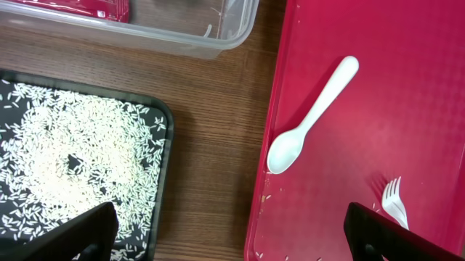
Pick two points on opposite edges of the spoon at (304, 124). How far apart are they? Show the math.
Physical span: about 15.8 cm
Edge pixels: (269, 169), (356, 60)
Span in the image = sqrt((356 - 269)^2 + (169 - 60)^2) = 139 px
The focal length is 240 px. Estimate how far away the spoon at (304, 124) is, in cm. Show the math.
Depth = focal length * physical span / span in the image = 240 * 15.8 / 139 = 27.3 cm
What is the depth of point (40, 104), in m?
0.216
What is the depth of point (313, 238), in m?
0.286
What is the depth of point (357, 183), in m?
0.289
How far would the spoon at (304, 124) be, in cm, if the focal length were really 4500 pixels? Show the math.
Depth = focal length * physical span / span in the image = 4500 * 15.8 / 139 = 511.5 cm
